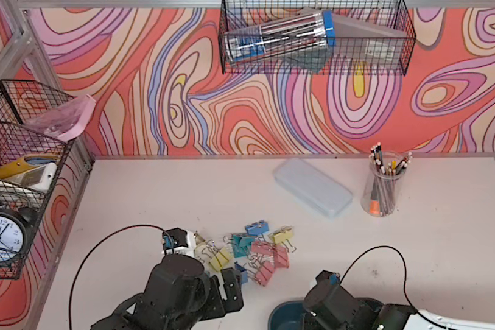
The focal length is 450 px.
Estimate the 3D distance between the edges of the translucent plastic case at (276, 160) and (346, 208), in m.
0.24
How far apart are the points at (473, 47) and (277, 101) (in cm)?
47.8
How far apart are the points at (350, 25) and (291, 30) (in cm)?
12.3
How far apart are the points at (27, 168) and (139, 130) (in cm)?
46.4
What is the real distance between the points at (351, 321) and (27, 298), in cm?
75.4
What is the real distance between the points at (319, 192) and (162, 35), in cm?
51.9
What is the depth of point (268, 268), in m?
0.99
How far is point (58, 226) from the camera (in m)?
1.13
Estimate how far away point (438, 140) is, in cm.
123.6
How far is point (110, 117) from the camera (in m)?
1.16
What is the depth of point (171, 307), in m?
0.56
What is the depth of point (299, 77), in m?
1.08
